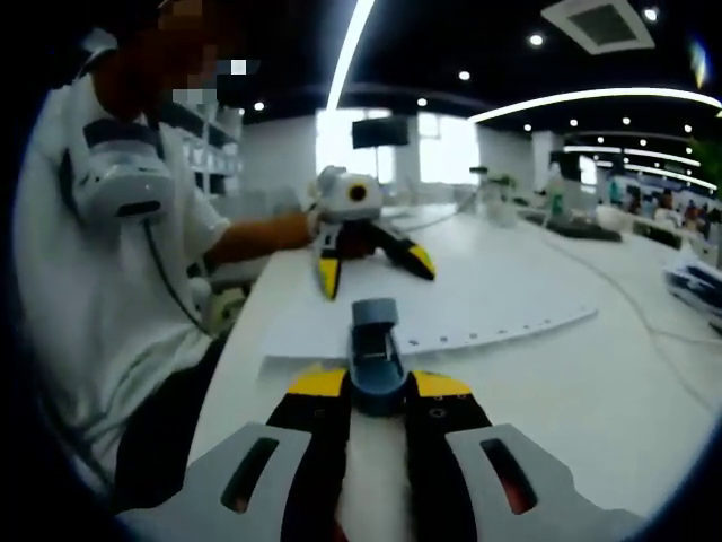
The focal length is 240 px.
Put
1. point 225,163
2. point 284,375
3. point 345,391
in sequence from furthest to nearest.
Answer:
point 225,163, point 284,375, point 345,391

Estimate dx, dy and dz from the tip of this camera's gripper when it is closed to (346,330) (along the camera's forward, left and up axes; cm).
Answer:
(5.5, 3.3, 0.3)

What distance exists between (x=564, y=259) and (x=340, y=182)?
37.7 centimetres

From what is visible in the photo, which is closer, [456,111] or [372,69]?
[372,69]

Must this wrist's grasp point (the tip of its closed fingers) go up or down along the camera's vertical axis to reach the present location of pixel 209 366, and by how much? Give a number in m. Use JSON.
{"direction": "down", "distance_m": 0.104}

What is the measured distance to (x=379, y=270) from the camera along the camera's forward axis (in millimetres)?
312

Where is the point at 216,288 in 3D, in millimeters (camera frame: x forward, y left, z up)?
(1121, 880, -140)

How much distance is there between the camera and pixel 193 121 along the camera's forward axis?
5.165ft

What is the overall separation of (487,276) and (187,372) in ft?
1.431

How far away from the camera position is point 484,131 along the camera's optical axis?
4.628 metres

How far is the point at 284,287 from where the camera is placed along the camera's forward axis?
272mm

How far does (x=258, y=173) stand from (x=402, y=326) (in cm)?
498.6

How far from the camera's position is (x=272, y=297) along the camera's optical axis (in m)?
0.246

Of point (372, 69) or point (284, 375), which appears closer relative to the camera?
point (284, 375)

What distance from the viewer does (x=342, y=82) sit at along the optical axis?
2.912m

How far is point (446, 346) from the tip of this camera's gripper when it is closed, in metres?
0.045

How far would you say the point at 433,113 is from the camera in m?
4.419

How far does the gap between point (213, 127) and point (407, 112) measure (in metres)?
3.836

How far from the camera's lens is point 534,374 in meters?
0.113

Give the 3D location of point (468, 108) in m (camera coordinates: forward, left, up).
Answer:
(4.368, -2.164, 3.541)

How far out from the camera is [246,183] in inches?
164.13

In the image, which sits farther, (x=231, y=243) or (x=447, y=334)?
(x=231, y=243)

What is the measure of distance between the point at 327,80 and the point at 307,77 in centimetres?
36.2

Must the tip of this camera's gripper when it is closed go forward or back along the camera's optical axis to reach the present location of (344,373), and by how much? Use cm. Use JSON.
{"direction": "back", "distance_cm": 2.7}

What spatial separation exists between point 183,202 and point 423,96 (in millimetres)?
4698

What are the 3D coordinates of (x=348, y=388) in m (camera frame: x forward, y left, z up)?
(0.101, 0.012, -0.059)

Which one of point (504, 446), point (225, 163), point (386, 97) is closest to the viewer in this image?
point (504, 446)
